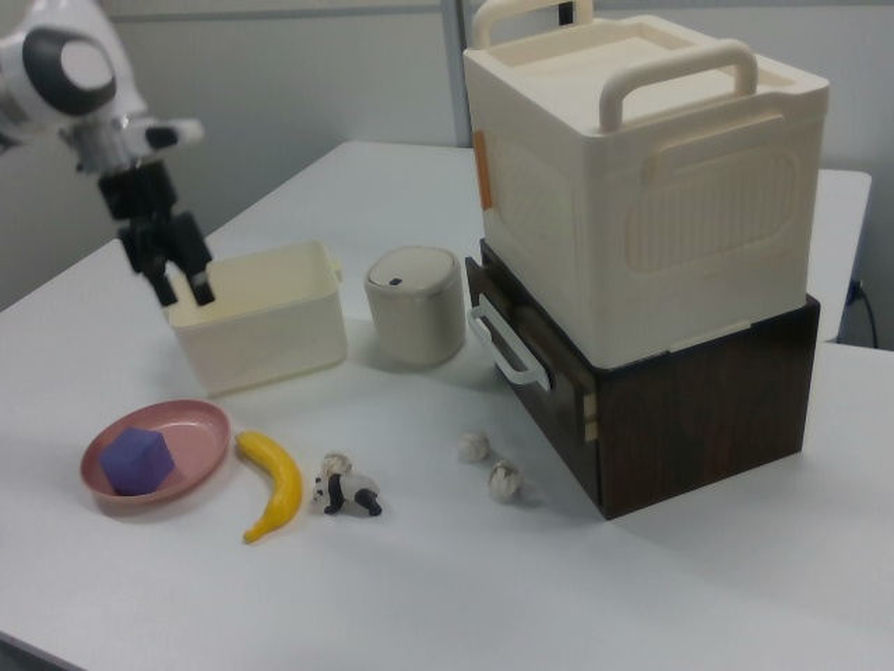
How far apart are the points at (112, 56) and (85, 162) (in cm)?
11.4
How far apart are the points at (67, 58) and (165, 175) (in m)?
0.166
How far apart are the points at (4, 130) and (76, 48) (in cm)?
10.5
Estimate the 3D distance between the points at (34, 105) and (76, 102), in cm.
3.7
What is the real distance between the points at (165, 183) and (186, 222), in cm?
5.8
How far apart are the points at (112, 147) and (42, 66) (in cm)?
12.1
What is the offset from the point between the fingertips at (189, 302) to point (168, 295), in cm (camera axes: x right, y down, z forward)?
-3.4, -0.9, 2.9
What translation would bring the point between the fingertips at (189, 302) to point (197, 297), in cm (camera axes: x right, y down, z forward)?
2.3, -0.4, -4.5
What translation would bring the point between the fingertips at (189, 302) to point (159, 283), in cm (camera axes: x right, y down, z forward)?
-4.1, -2.4, 2.2
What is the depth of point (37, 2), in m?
0.841
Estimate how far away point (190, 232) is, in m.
0.910
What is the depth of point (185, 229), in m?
0.908
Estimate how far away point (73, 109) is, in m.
0.814
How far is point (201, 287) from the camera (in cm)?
93.4
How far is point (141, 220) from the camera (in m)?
0.945
